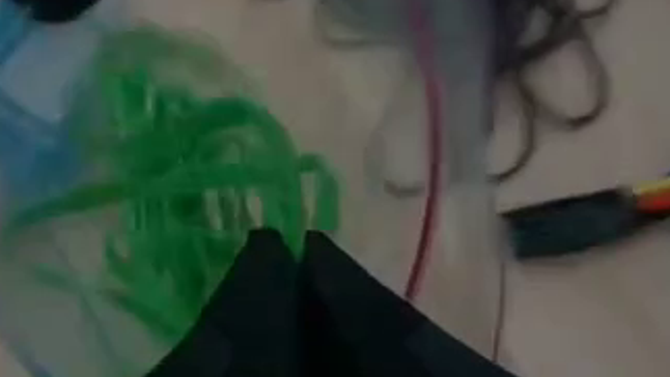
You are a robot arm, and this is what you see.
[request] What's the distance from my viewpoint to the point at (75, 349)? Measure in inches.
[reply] The depth is 9.2 inches.
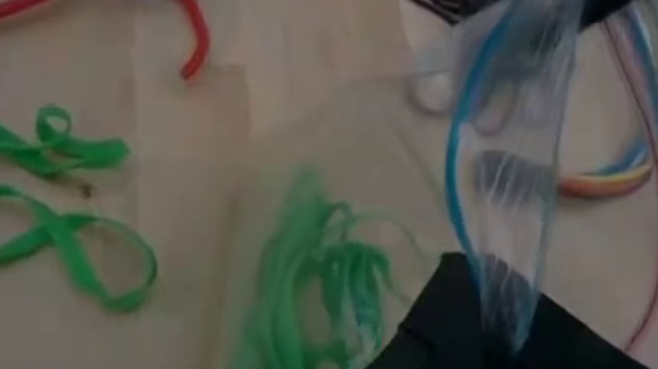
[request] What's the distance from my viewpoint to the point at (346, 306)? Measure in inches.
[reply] The depth is 8.6 inches.
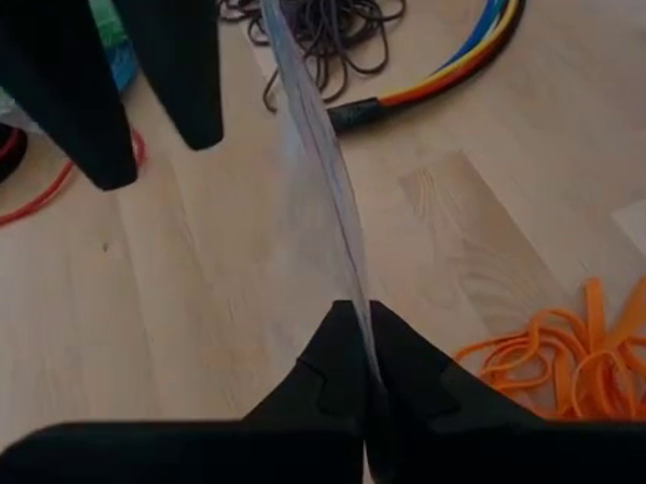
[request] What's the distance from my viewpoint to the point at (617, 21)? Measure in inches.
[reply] The depth is 11.7 inches.
